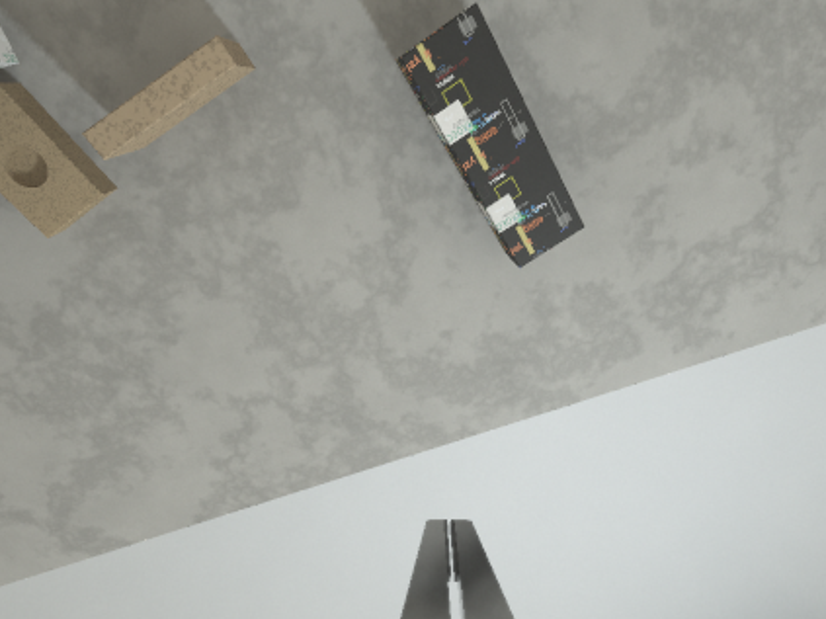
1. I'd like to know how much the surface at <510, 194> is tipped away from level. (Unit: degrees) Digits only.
0
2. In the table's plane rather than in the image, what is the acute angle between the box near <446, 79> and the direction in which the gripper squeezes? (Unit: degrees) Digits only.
57
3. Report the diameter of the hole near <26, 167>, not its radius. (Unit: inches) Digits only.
0.9
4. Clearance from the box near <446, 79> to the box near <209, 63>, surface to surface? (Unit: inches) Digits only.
3.4
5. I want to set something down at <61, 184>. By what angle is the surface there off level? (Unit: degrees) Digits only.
0
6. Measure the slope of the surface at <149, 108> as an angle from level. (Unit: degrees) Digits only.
1
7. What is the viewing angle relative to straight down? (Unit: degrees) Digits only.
22
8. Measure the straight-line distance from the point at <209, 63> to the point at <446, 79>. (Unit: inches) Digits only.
5.0
